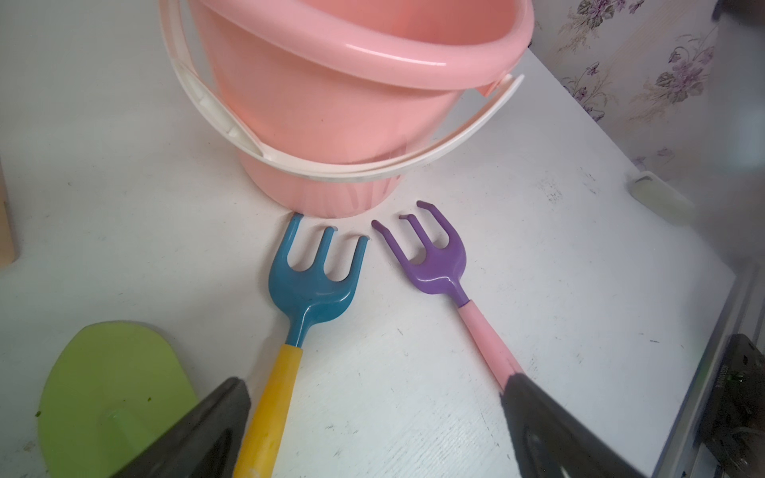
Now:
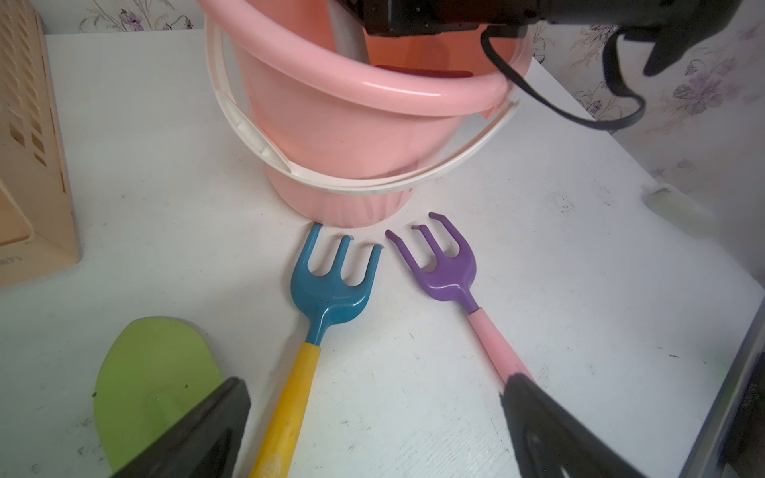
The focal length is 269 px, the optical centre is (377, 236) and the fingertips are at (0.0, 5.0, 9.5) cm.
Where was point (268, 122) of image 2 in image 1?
[236, 97]
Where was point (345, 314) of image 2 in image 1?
[329, 312]
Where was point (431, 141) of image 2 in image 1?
[422, 122]
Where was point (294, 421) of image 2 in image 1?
[273, 431]
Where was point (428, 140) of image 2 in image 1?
[418, 120]
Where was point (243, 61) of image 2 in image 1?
[202, 24]
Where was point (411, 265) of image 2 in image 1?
[399, 258]
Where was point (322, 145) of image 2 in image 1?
[299, 125]
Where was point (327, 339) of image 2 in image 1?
[309, 339]
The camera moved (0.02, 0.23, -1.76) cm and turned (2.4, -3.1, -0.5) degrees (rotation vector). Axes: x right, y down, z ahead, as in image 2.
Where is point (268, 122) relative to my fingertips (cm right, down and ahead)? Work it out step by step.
Same point in image 1: (236, 97)
Lens distortion: small, but non-square pixels can throw off triangulation
Depth by eye ≈ 17.1 cm
Right of the camera ≈ -6.9 cm
Down from the camera ≈ -6.8 cm
From the fingertips = (right, down, depth) − fingertips = (-6.9, -6.8, 17.1) − (0.0, 5.0, 9.5) = (-6.9, -11.8, 7.6) cm
Would closing now pinch that exact spot? no
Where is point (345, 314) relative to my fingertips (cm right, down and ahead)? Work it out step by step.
Same point in image 1: (329, 312)
Lens distortion: small
Corrected for the turn = (329, 312) rotated by (-2.4, 3.1, 0.5) degrees = (343, 323)
Shift in y = 323 − 314 = 9 px, too small to triangulate
Depth by eye ≈ 23.3 cm
Right of the camera ≈ -2.8 cm
Down from the camera ≈ 6.4 cm
From the fingertips = (right, down, depth) − fingertips = (-2.8, 6.4, 23.3) − (0.0, 5.0, 9.5) = (-2.8, 1.4, 13.8) cm
Would closing now pinch that exact spot? no
